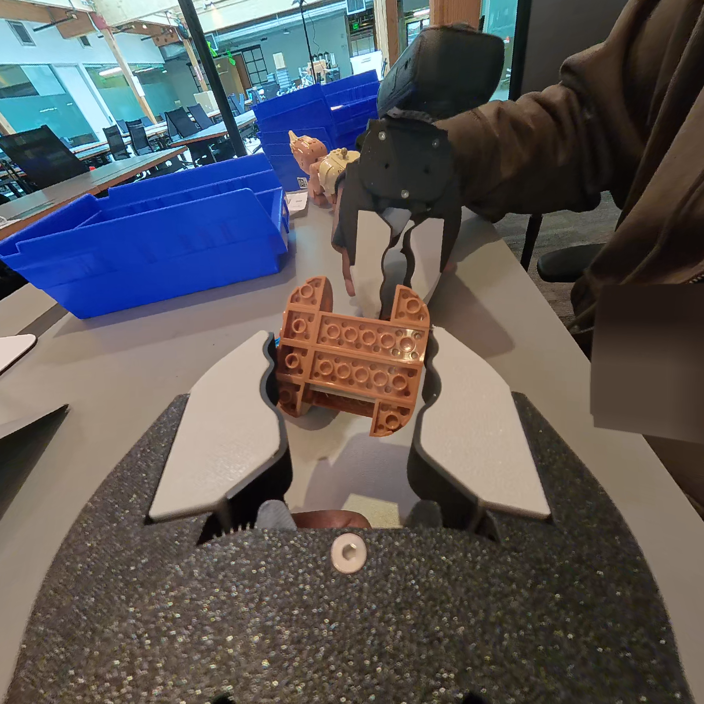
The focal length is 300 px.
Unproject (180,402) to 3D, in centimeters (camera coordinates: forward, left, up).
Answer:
(8.6, 5.0, -1.5)

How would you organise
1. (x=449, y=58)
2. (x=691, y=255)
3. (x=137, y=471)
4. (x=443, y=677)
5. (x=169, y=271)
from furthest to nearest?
(x=169, y=271), (x=691, y=255), (x=449, y=58), (x=137, y=471), (x=443, y=677)

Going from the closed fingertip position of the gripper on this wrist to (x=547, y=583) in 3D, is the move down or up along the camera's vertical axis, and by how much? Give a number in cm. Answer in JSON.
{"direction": "down", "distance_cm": 4.6}

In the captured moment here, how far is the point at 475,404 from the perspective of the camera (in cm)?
8.5

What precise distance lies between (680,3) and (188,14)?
1.558 m

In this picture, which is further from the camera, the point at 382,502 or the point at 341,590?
the point at 382,502

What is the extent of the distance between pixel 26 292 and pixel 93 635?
0.679 metres

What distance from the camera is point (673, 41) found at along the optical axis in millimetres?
226

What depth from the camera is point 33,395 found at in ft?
0.927

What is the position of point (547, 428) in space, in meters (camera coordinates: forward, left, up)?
(0.078, -0.051, -0.020)

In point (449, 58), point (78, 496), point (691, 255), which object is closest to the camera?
point (449, 58)

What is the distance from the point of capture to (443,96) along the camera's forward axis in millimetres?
146

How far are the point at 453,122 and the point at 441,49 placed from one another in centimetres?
17.4

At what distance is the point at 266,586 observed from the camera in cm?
4.6

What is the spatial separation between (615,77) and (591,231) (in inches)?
73.80

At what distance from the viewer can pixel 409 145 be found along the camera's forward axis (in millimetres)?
216

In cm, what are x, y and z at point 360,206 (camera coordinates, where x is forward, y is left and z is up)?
(22.2, -0.7, 10.9)

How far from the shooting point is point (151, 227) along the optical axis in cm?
30.9

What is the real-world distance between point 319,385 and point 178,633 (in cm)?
8.6

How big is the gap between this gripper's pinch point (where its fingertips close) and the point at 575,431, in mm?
143

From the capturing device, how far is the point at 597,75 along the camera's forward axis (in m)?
0.274

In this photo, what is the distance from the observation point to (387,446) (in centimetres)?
18.4

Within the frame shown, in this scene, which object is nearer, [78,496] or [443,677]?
[443,677]

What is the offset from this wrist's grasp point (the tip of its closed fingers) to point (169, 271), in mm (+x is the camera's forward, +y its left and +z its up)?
(205, 215, 86)

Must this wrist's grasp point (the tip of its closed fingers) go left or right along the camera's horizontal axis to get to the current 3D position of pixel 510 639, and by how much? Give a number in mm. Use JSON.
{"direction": "right", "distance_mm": 23}

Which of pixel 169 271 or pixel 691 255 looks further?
pixel 169 271

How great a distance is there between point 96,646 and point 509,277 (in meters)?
0.329
